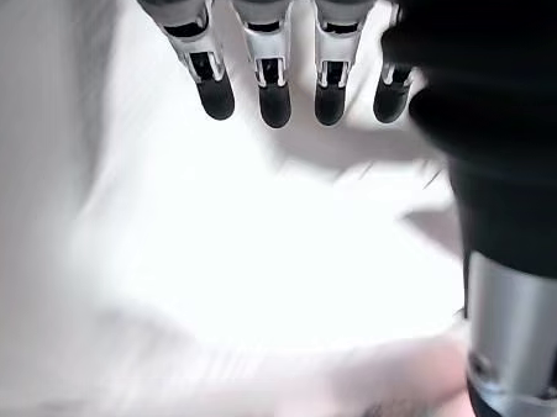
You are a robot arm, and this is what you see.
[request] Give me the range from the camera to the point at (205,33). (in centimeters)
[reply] The camera is 12.8 cm from the point at (205,33).
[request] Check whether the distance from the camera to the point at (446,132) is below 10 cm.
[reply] yes
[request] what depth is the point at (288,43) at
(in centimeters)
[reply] The depth is 15.2 cm.
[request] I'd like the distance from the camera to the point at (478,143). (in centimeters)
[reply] 6.7 cm.
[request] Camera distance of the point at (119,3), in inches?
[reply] About 9.7 in.
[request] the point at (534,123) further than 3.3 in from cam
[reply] no
